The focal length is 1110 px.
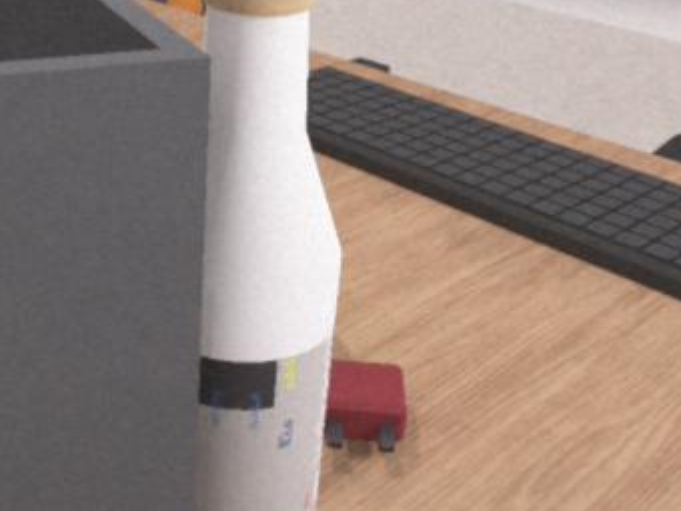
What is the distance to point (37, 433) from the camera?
0.261m

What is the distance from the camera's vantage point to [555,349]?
1.898 ft

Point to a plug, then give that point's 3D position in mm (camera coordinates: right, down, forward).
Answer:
[365,403], at (11, 64, 483)

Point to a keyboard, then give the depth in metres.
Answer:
(579, 203), 0.713 metres

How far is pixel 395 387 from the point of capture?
0.496 meters

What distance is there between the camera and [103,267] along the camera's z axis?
0.250m

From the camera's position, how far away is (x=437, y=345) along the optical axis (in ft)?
1.873

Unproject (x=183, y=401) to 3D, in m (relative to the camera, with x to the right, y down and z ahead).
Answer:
(-0.040, 0.037, 0.278)

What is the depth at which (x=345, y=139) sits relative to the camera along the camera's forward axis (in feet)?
2.572

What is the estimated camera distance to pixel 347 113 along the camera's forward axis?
0.827m

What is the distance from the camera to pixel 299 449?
1.157 feet

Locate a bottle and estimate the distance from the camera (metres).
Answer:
(259,295), 0.317 metres
